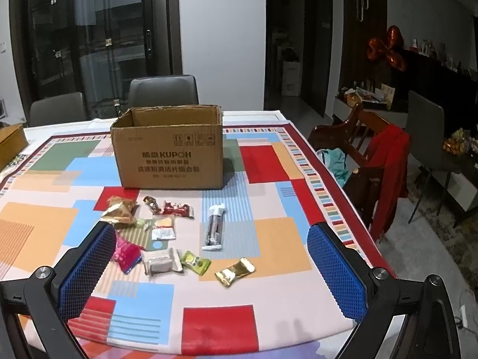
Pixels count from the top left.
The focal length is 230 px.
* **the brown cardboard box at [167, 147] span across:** 22 cm
